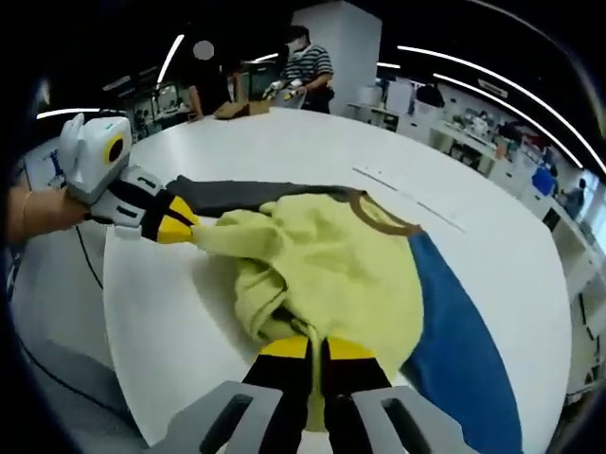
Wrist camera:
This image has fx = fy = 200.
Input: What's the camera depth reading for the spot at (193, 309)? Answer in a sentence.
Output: It's roughly 18.7 cm from the lens.
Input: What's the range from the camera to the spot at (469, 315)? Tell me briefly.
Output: Estimated at 19.1 cm.
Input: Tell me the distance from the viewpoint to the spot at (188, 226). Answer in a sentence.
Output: I'd estimate 18.5 cm.
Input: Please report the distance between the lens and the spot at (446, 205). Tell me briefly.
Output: Looks like 37.8 cm.
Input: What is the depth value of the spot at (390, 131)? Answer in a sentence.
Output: It's 86.1 cm away.
